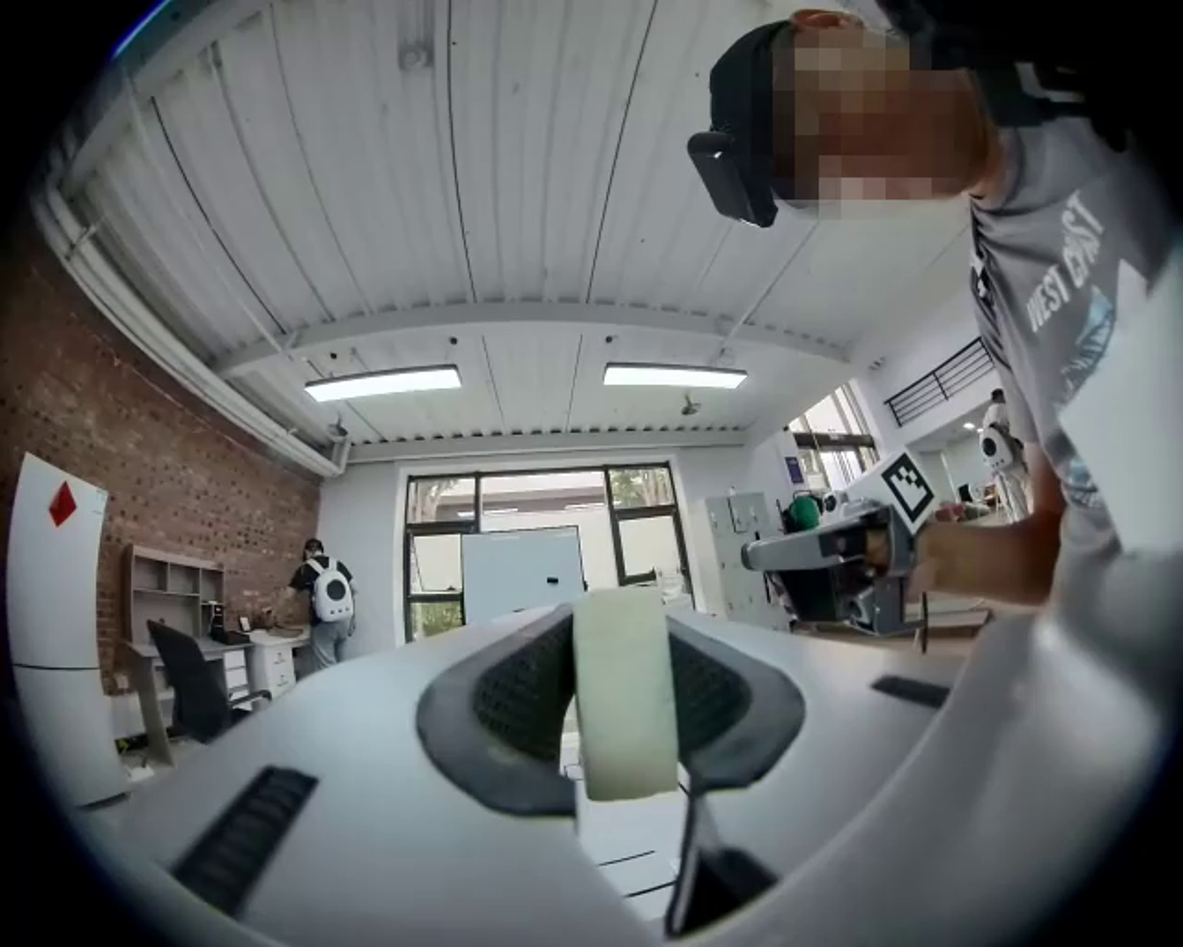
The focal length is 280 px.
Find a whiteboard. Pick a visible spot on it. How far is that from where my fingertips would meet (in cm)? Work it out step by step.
Where the fingertips would meet: at (615, 600), depth ≈ 11.0 cm
Whiteboard: at (520, 574), depth ≈ 259.8 cm
Ahead = object depth - fingertip depth = 259.8 - 11.0 = 248.8 cm
Right of the fingertips ≈ -75.6 cm
Down from the fingertips ≈ 94.8 cm
Distance = √(ahead² + right² + down²) = √(248.8² + (-75.6)² + 94.8²) = 276.8 cm
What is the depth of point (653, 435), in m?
3.74
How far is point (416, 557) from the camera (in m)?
3.09
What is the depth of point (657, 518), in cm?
376.5
